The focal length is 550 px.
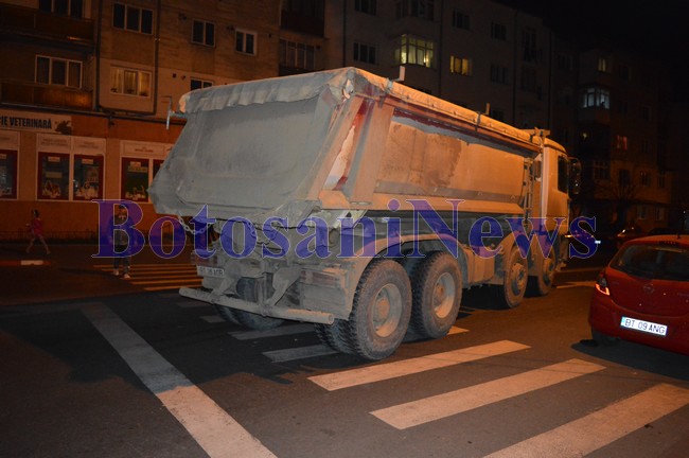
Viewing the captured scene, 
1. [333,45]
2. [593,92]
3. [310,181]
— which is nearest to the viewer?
[310,181]

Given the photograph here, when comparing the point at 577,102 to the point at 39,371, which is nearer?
the point at 39,371

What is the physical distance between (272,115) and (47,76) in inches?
889

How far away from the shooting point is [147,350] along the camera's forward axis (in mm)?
6727

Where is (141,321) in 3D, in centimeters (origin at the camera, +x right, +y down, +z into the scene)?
(-307, 140, 827)

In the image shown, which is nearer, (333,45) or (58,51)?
(58,51)

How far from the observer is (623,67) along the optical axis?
4922cm

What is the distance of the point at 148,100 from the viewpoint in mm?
26359

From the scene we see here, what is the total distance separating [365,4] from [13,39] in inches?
802

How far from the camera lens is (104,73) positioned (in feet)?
82.9

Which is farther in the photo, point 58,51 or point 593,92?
point 593,92

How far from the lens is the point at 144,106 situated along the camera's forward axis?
26.3 metres

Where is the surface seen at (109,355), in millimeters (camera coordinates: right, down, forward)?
(-2770, 1495, 6445)

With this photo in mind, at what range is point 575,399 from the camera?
565 cm

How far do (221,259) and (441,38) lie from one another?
113 ft

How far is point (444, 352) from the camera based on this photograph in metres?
7.19

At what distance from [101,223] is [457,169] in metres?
21.4

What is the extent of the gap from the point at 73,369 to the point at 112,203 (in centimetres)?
2141

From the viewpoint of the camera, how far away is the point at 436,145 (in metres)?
7.72

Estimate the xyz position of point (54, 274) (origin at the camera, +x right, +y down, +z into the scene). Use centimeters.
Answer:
(-724, 112, 1364)

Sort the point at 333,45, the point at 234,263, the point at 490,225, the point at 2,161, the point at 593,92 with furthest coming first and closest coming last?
the point at 593,92
the point at 333,45
the point at 2,161
the point at 490,225
the point at 234,263

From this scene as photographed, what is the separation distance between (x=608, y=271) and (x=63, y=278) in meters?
11.6

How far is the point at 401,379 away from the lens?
602 centimetres
